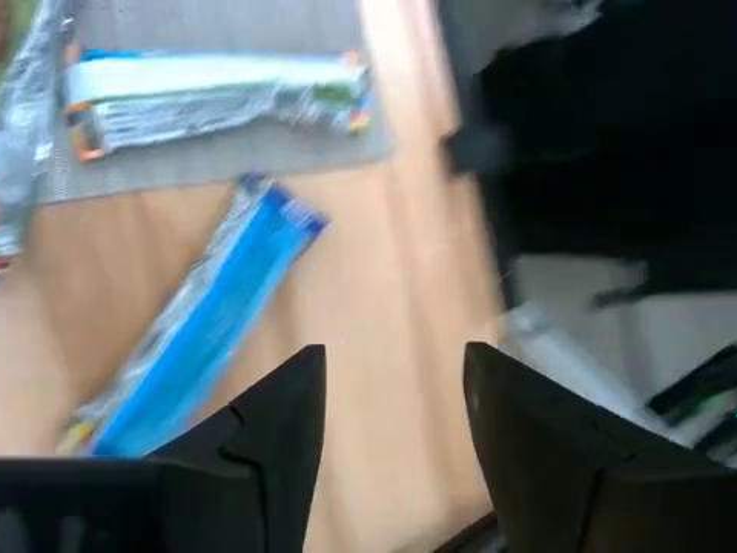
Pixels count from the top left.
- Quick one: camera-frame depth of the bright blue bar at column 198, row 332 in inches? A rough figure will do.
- Roughly 8 inches.
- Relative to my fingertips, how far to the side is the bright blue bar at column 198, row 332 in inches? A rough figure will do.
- 3 inches to the left.
